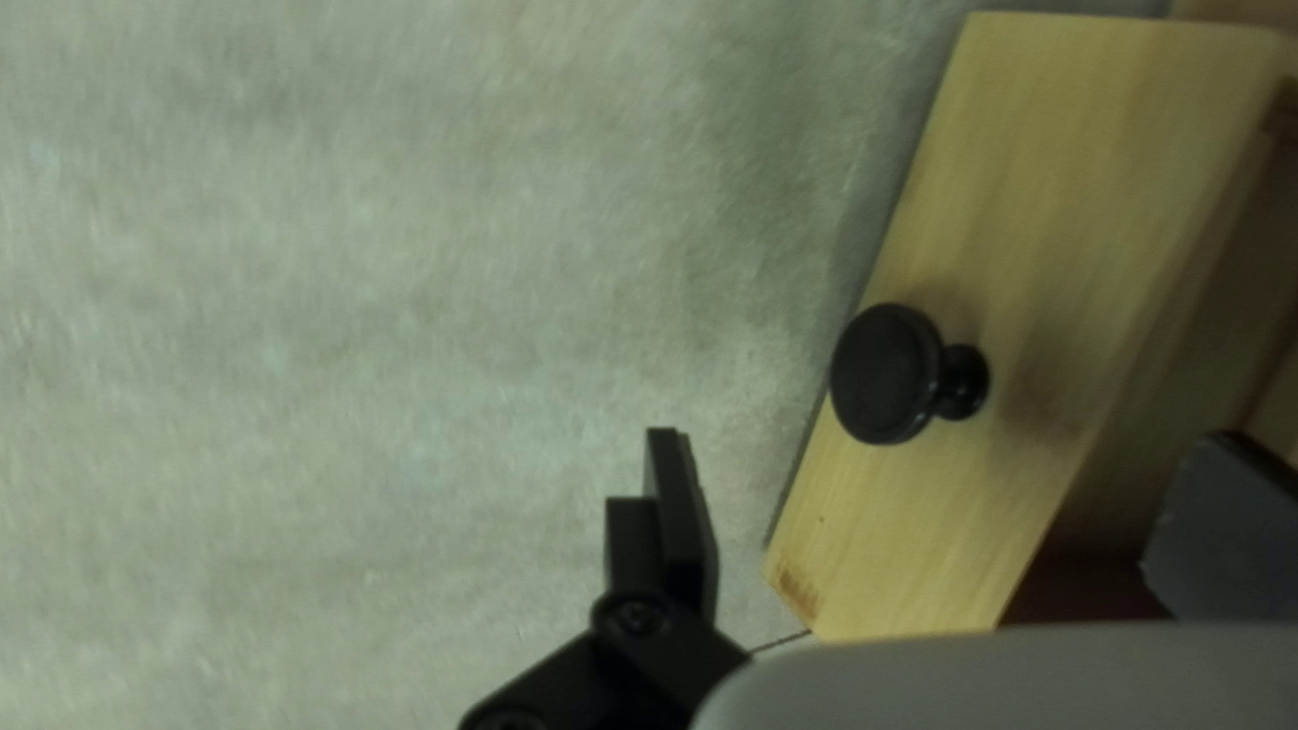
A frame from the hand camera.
### With the gripper opened to 2.3 inches, will the round black knob seen at (887, 374) fit between the fingers?
yes

### What's the depth of the drawer seen at (1025, 210) in this frame in inches? Roughly is fine. Tell me briefly.
The drawer seen at (1025, 210) is at a depth of 7 inches.

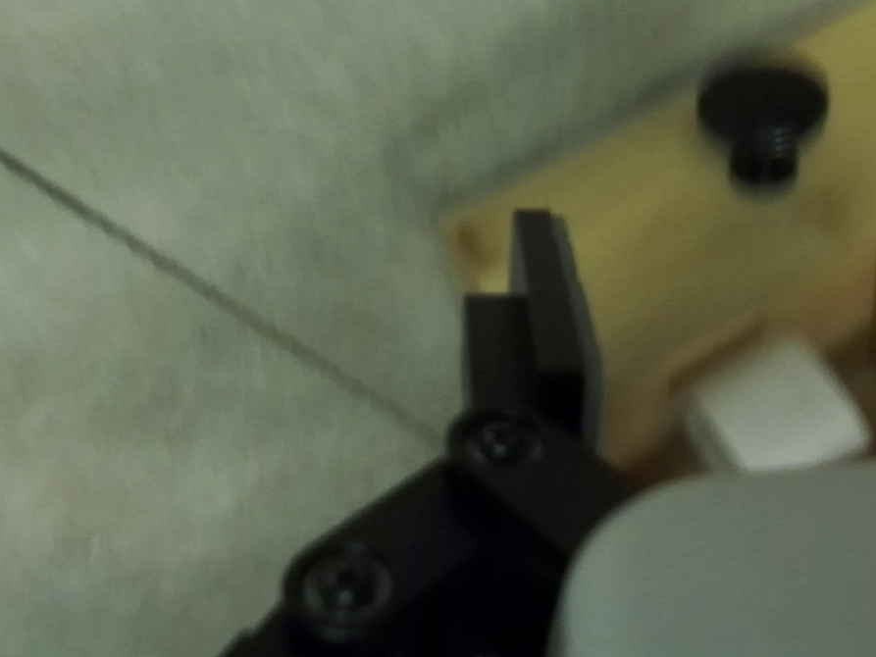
### With the gripper opened to 2 inches, will the black knob seen at (765, 104) fit between the fingers?
yes

### What's the depth of the pulled-out drawer seen at (640, 208) in this frame in inches? Roughly is fine. Tell me briefly.
The pulled-out drawer seen at (640, 208) is at a depth of 11 inches.

